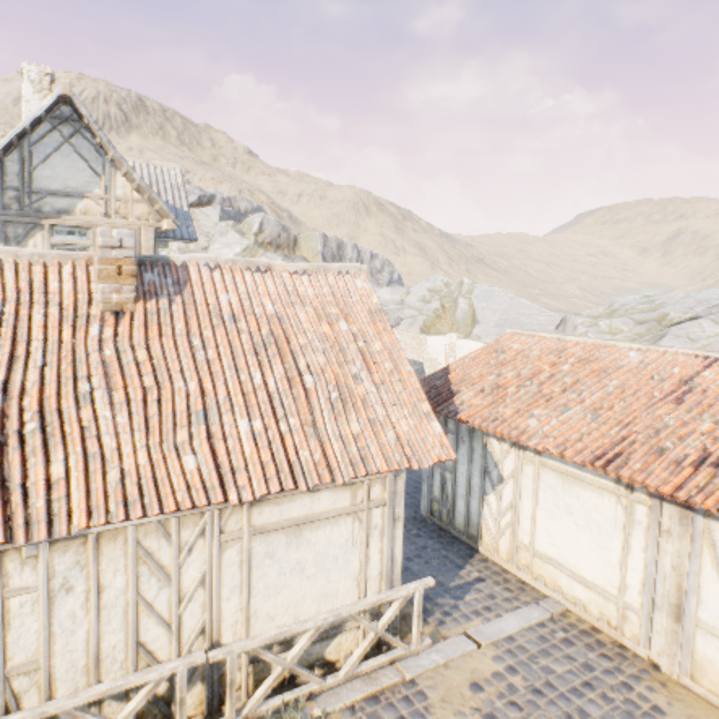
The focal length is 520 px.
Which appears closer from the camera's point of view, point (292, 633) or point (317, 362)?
point (292, 633)

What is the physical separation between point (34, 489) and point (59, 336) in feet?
7.00

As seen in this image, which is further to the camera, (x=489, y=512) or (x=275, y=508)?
(x=489, y=512)

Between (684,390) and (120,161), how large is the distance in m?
12.9

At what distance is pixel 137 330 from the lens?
7.49 meters

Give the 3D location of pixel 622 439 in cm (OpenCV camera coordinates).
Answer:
(413, 122, 836)

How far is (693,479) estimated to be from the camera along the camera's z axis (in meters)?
7.09

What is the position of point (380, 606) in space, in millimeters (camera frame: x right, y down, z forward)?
(310, 3739, 8196)

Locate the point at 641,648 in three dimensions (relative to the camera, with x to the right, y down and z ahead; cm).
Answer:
(440, 448, 851)

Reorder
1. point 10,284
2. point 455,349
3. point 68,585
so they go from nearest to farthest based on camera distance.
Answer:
1. point 68,585
2. point 10,284
3. point 455,349

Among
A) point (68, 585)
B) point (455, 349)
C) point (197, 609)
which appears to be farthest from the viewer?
point (455, 349)

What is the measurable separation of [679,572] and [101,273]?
31.0 ft

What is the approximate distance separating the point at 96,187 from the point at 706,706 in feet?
50.7

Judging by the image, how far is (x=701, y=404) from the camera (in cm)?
864

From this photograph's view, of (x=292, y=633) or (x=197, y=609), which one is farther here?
(x=292, y=633)

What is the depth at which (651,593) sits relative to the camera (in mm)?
8305

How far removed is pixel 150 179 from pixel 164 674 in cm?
1698

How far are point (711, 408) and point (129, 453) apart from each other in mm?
8701

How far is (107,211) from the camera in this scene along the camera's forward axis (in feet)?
42.2

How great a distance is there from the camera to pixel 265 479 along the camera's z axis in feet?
22.4

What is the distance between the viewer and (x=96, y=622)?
6012mm

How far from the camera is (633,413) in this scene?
895 centimetres

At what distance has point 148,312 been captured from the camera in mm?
7766
